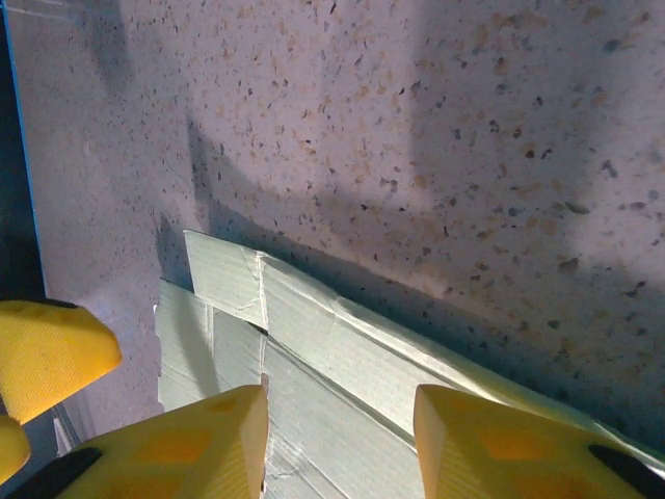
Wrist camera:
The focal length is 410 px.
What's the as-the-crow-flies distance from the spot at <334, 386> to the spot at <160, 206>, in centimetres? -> about 14 centimetres
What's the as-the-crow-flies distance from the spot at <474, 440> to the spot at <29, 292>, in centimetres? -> about 70 centimetres
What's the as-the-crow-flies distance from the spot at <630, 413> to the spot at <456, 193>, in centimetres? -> about 6 centimetres
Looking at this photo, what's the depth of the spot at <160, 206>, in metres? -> about 0.22 metres
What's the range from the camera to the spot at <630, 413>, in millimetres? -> about 79 millimetres
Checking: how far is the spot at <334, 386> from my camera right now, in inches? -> about 6 inches
